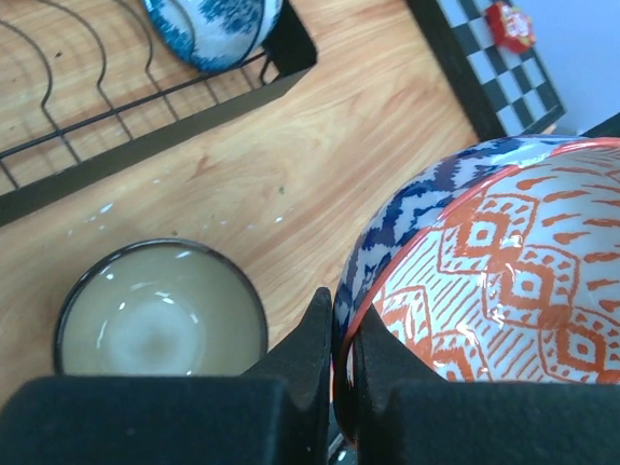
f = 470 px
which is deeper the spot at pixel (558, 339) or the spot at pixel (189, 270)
the spot at pixel (189, 270)

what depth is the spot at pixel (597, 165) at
0.132 m

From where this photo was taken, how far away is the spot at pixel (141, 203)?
0.324 m

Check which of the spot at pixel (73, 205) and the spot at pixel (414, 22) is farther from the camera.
the spot at pixel (414, 22)

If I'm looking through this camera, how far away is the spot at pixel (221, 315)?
0.302 m

